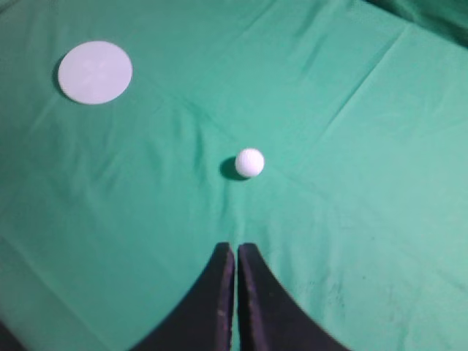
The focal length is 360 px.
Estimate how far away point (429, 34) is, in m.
0.613
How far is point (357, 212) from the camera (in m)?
0.492
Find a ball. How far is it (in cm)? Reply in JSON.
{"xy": [249, 160], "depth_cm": 49.9}
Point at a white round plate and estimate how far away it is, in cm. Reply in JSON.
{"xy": [95, 72], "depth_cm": 63.6}
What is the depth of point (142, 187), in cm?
53.3
